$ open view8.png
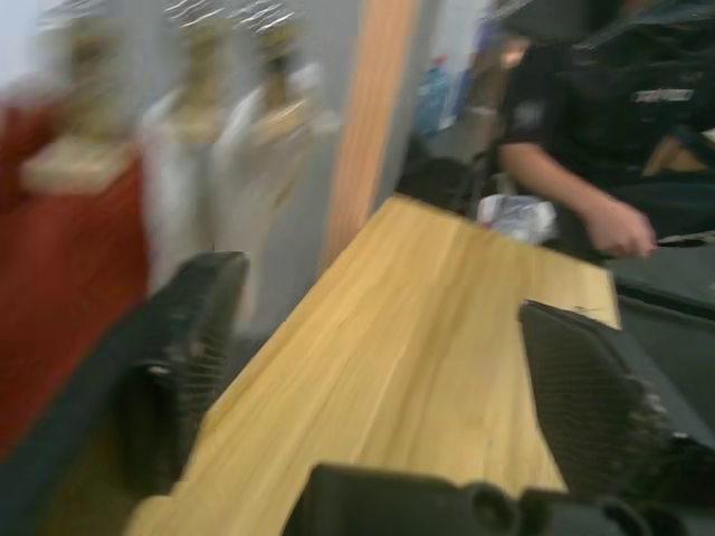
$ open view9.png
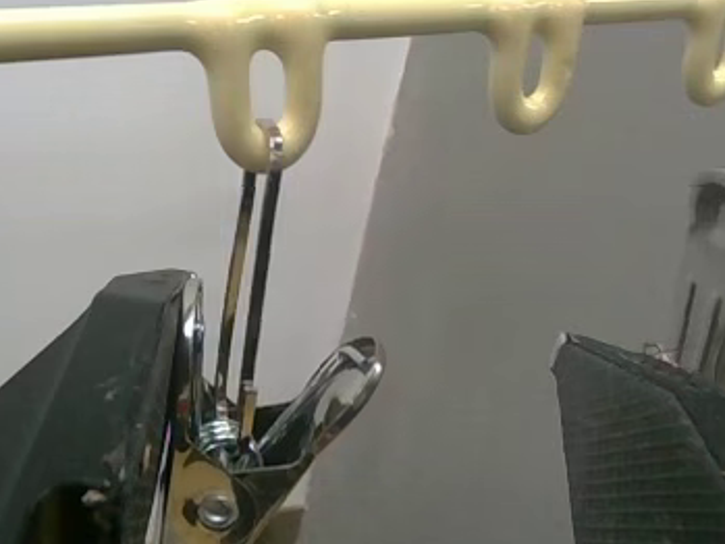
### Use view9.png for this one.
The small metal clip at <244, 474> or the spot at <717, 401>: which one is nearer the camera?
spot at <717, 401>

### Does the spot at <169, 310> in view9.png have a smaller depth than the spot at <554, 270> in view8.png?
yes

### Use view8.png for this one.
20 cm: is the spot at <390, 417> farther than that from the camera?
yes

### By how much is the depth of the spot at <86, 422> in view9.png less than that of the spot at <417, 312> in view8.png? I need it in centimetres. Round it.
34

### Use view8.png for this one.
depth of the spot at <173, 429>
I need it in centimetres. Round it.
7

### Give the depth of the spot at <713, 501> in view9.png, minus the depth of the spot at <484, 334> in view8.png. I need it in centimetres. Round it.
-31

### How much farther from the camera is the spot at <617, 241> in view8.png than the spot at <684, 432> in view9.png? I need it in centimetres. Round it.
68

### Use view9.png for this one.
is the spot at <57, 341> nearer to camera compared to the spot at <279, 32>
yes

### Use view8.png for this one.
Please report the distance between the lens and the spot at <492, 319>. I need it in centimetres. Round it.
40

